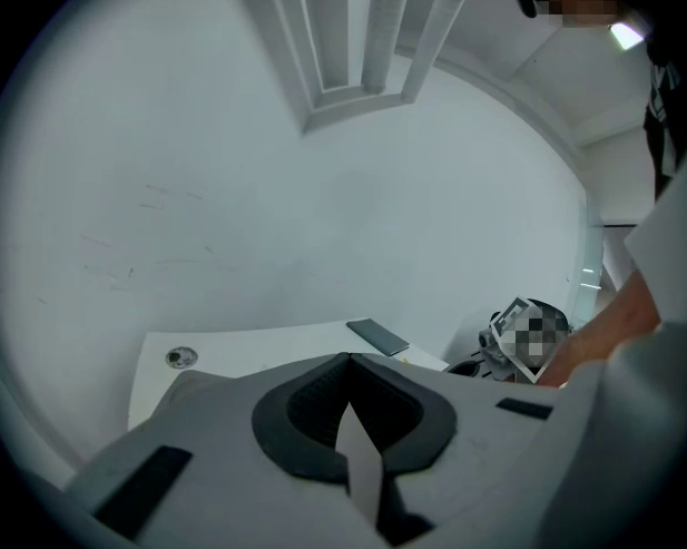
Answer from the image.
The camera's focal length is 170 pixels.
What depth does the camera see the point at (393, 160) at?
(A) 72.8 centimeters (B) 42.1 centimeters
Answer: A
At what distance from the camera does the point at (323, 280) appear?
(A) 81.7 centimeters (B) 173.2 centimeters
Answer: A
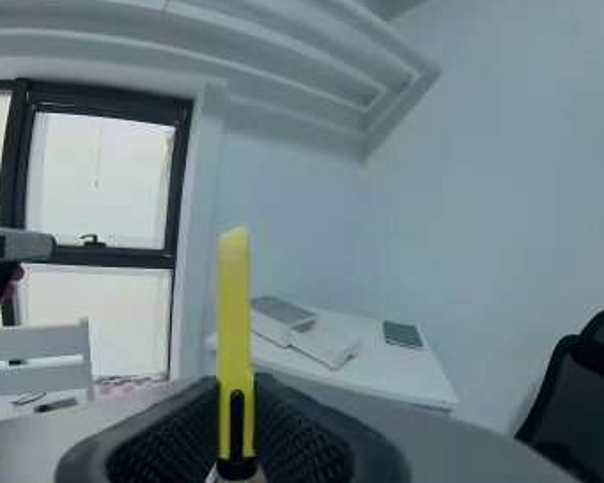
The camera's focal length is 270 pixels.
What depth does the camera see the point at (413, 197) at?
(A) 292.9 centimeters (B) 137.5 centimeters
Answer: B
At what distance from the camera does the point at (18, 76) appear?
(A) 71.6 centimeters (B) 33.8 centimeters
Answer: A
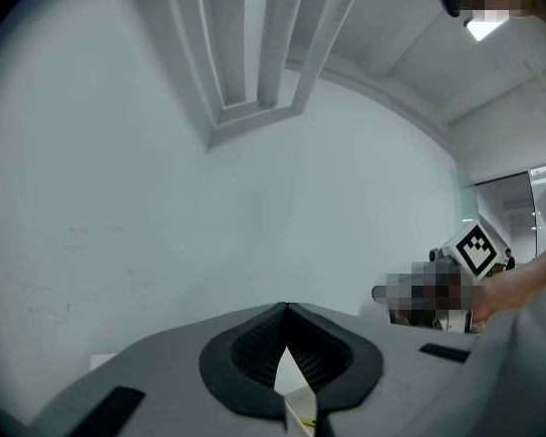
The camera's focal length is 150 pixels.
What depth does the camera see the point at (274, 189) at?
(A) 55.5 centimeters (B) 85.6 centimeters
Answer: B
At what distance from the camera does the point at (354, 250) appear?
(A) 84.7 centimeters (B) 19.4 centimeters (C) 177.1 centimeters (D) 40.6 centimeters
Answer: A
